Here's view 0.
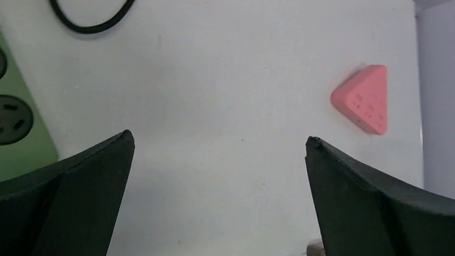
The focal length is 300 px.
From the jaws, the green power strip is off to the left as seen in the photo.
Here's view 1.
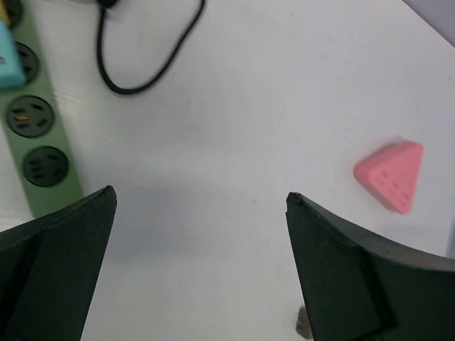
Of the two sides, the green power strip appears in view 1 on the left.
